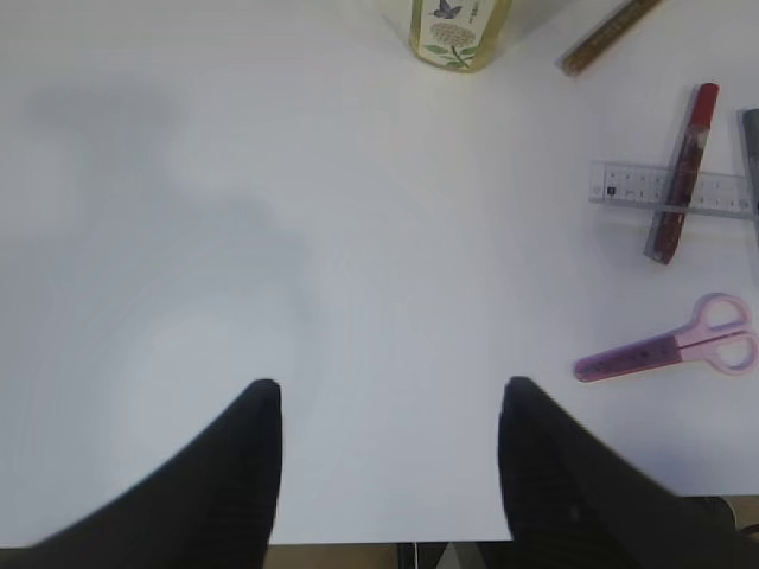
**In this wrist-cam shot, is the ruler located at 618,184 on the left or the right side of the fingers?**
Right.

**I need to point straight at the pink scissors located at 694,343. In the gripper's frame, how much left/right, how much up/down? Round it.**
8in right, 5in down.

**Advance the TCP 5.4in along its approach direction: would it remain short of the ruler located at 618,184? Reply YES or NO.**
YES.

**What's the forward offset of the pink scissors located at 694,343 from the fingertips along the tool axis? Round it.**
Approx. 10in.

